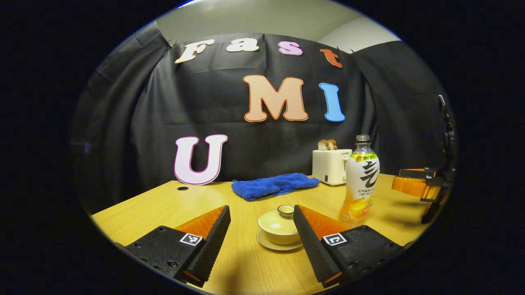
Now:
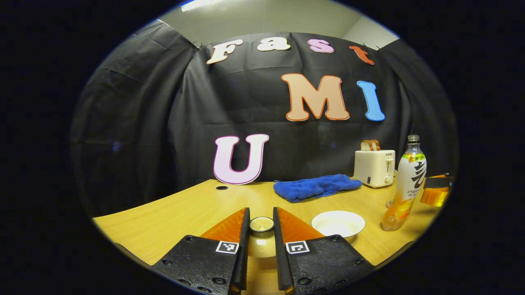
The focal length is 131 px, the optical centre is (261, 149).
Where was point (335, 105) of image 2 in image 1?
[294, 106]
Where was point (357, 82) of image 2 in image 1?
[320, 85]
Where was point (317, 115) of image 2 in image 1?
[275, 116]
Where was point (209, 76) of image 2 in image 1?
[175, 76]
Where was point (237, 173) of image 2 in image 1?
[197, 174]
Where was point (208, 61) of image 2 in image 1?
[176, 60]
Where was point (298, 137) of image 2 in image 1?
[256, 138]
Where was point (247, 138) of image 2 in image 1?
[207, 139]
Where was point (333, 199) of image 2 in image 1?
[289, 197]
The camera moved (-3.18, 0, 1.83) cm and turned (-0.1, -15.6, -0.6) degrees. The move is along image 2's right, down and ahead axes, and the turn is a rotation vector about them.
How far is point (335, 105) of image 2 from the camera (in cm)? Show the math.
Same point in image 1: (294, 106)
Lens distortion: too large to triangulate
Depth by eye ≈ 60.3 cm
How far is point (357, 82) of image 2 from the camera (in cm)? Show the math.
Same point in image 1: (320, 85)
Lens distortion: too large to triangulate
Depth by eye ≈ 55.6 cm
